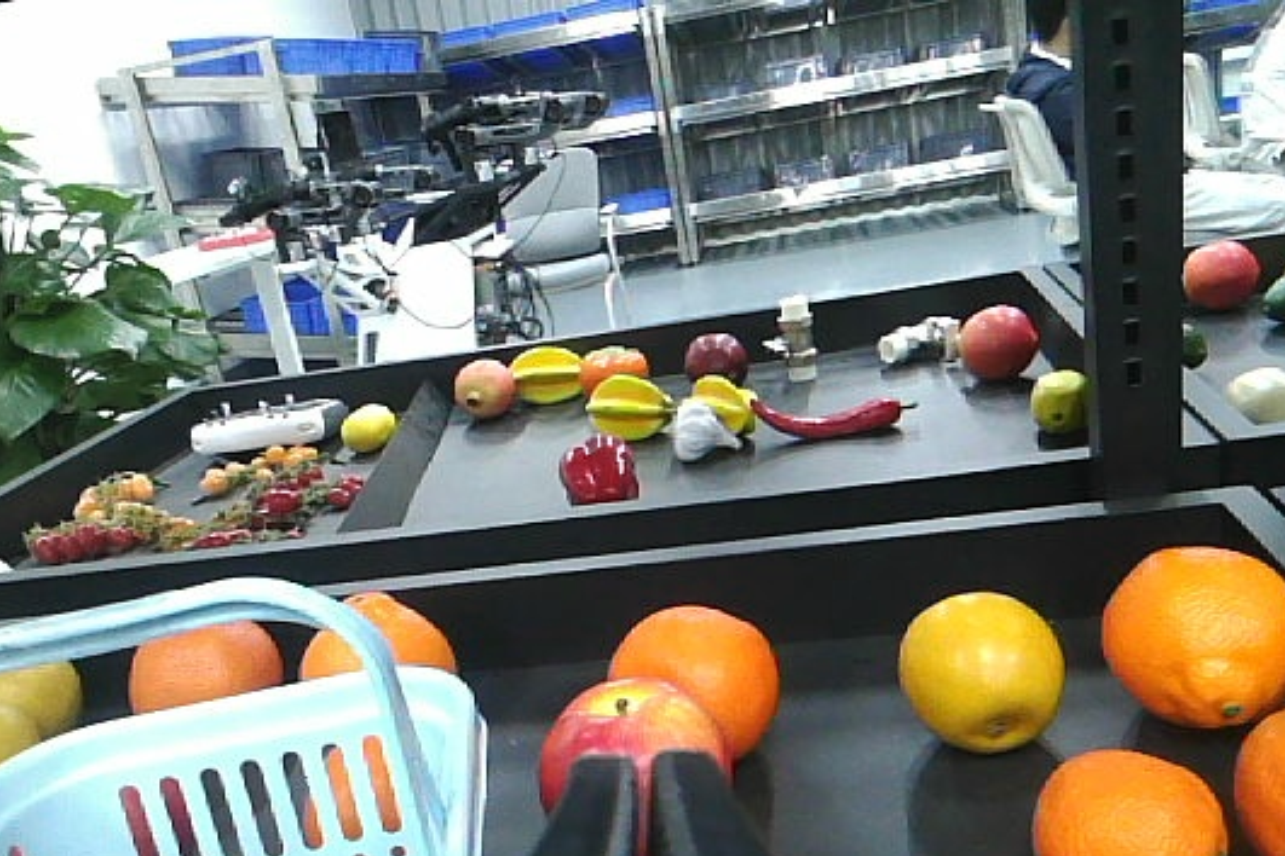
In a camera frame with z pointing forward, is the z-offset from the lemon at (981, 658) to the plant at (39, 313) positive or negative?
positive
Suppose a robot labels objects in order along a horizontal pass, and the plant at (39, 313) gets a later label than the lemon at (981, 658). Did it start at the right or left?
right
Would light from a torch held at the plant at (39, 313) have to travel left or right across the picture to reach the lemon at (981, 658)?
right
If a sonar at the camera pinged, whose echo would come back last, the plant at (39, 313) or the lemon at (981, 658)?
the plant
